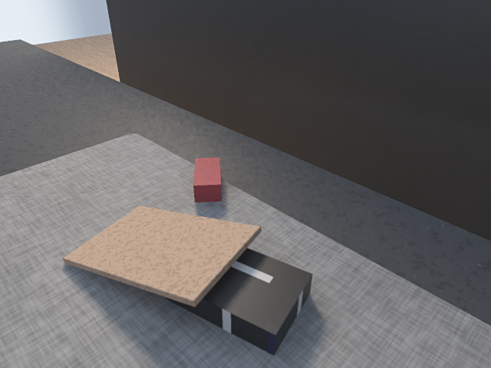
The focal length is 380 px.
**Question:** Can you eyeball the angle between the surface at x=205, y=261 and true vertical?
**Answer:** 78°

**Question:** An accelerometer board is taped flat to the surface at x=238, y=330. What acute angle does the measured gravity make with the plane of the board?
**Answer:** 0°

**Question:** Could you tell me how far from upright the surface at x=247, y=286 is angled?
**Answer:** 90°

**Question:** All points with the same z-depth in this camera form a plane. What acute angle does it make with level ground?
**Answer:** 58°

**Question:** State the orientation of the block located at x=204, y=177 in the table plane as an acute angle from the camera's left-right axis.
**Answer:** 85°

